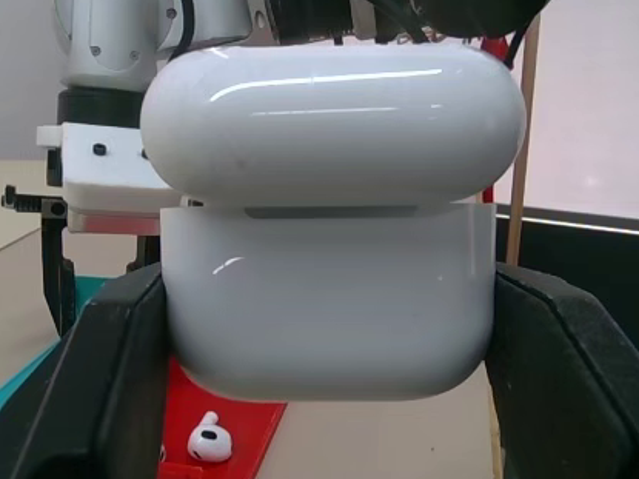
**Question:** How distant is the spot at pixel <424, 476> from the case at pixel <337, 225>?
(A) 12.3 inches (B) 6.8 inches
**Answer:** B

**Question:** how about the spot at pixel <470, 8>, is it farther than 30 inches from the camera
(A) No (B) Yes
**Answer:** A

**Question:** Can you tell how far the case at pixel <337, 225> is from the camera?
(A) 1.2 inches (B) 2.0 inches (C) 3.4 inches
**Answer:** C

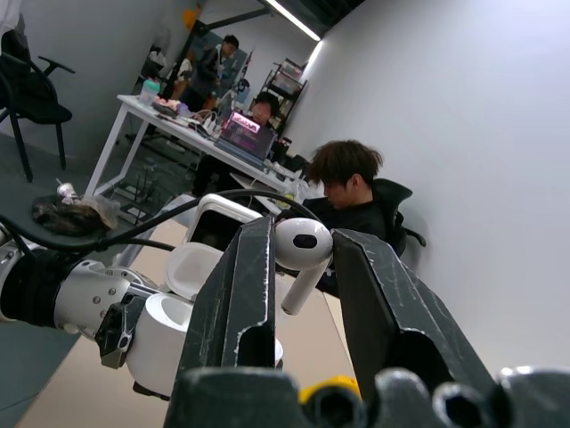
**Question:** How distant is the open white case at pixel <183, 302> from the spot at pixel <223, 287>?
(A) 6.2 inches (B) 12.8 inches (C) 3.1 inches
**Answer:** A

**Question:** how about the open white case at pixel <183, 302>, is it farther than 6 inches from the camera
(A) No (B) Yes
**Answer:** B

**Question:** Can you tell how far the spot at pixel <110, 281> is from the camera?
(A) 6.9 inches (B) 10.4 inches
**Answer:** B

